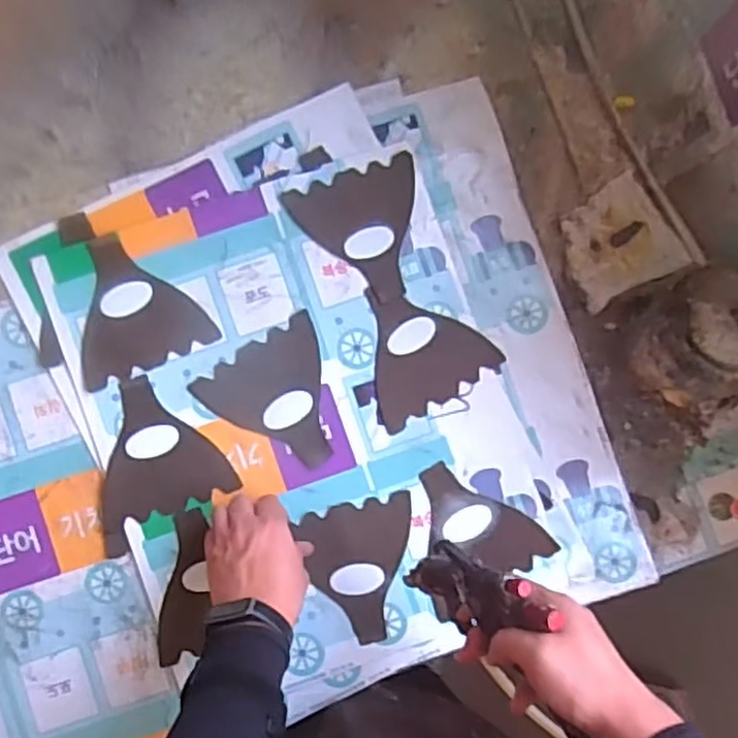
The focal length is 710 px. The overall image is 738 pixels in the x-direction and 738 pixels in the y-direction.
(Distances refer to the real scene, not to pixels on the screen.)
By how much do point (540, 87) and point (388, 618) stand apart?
1.755 feet

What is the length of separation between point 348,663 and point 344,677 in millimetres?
14

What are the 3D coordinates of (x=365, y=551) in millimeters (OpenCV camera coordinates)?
(-5, 174, 652)

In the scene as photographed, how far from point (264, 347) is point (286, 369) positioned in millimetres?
29

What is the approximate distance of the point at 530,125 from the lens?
764 mm

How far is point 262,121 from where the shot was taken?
0.714 m

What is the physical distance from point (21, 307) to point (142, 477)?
195 mm

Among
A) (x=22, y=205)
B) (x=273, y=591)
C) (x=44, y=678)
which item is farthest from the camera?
(x=22, y=205)

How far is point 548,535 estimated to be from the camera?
67.6 centimetres

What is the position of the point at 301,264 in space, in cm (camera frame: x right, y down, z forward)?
(-6.7, -9.2, 69.1)

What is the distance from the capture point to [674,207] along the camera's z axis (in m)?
0.751

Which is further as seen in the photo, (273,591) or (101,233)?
(101,233)

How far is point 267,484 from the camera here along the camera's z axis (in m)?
0.648

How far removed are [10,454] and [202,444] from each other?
180 millimetres

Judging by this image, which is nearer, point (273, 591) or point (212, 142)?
point (273, 591)

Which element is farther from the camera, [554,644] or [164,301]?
[164,301]

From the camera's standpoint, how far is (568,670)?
440 mm

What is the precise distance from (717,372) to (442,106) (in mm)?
353

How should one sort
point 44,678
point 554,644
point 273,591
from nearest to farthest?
point 554,644, point 273,591, point 44,678

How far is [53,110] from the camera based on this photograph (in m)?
0.670

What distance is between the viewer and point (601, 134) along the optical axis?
2.510 feet

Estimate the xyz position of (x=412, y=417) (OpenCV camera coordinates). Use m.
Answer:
(0.037, 0.051, 0.685)

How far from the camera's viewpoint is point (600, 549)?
686mm
